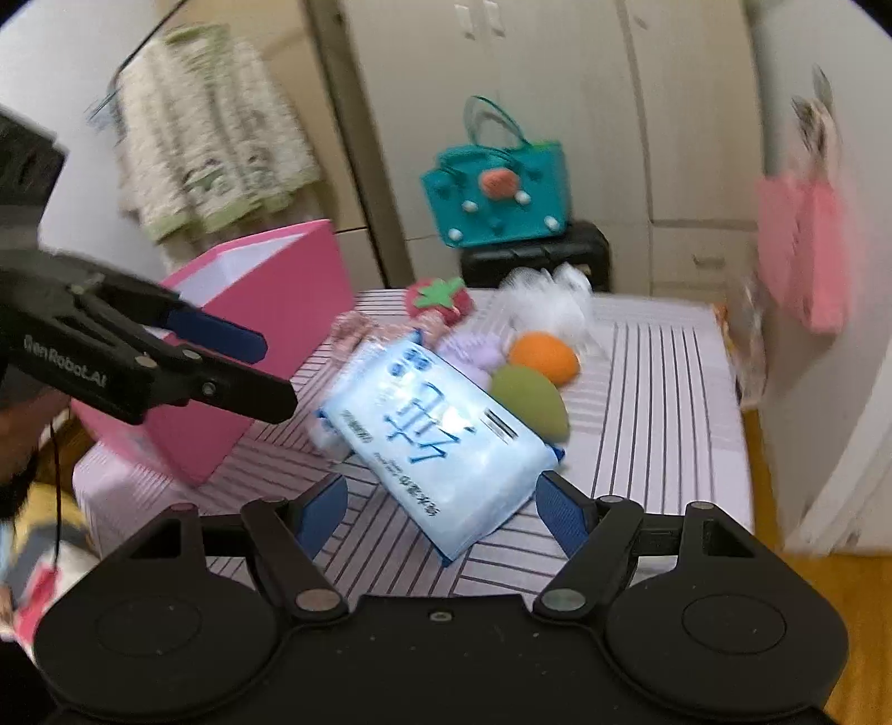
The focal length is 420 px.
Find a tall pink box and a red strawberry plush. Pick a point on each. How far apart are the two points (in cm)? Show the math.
Tall pink box: at (280, 283), depth ≈ 35.6 cm
Red strawberry plush: at (444, 295), depth ≈ 37.7 cm
Difference in the image plane ≈ 15.3 cm
Depth difference = 37.7 − 35.6 = 2.1 cm
Distance = √(difference in the image plane² + depth difference²) = √(15.3² + 2.1²) = 15.4 cm
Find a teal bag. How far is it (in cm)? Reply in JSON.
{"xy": [469, 217], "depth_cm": 90.2}
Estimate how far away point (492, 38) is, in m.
0.75
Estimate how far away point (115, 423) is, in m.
0.26
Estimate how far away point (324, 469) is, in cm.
27.1
